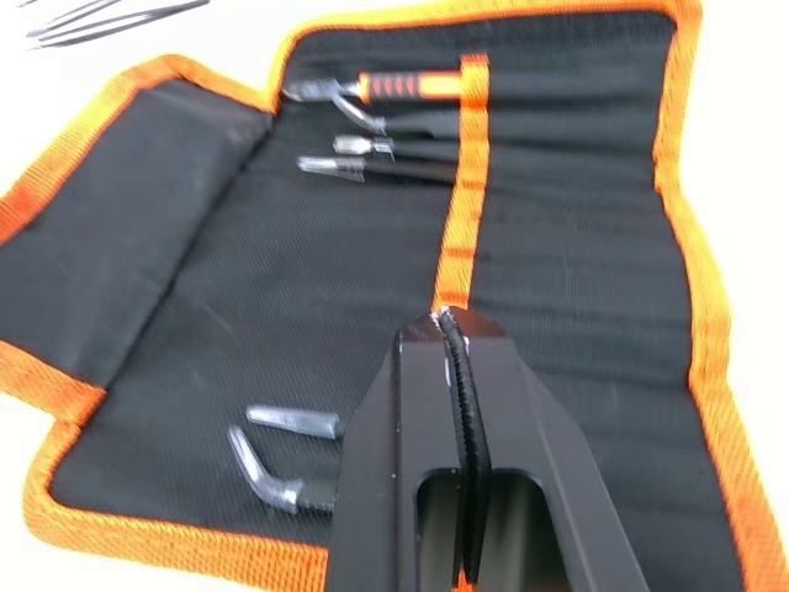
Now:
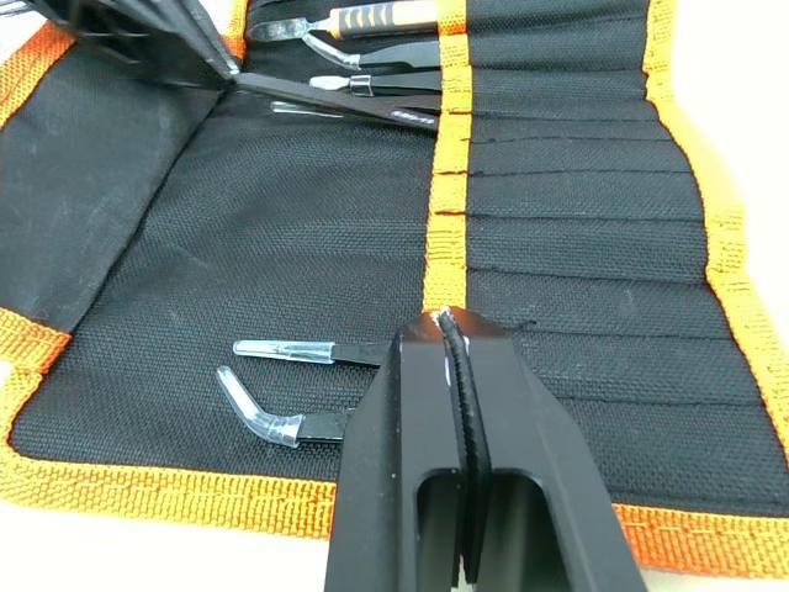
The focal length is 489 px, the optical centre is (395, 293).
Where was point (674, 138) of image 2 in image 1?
[674, 231]
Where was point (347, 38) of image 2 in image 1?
[374, 104]
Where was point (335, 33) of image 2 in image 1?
[364, 98]
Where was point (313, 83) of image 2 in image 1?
[339, 145]
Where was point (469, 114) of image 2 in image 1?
[482, 187]
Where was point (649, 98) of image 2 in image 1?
[656, 186]
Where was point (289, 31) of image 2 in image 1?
[320, 91]
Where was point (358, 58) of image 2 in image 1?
[383, 122]
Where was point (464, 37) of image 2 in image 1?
[484, 112]
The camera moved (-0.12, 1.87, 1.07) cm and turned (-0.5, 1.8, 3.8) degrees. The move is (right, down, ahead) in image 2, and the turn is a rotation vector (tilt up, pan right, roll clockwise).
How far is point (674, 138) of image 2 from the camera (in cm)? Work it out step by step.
Match in image 1: (674, 231)
Lens distortion: small
With the camera's turn undone = (674, 231) rotated by (0.5, -1.8, -3.8) degrees = (650, 210)
Shift in y = 210 - 138 = 72 px
Pixels from centre = 210 - 293 = -83 px
Depth = (focal length * move down - pixels from centre * move ahead) / shift = (489 * 1.87 - (-83) * 1.07) / 72 = (914.43 - (-88.81)) / 72 = 1003.24 / 72 = 13.9 cm
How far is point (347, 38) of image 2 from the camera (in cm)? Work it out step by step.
Match in image 1: (374, 104)
Lens distortion: small
With the camera's turn undone = (374, 104) rotated by (0.5, -1.8, -3.8) degrees = (346, 101)
Shift in y = 101 - 38 = 63 px
Pixels from centre = 101 - 293 = -192 px
Depth = (focal length * move down - pixels from centre * move ahead) / shift = (489 * 1.87 - (-192) * 1.07) / 63 = (914.43 - (-205.44)) / 63 = 1119.87 / 63 = 17.8 cm
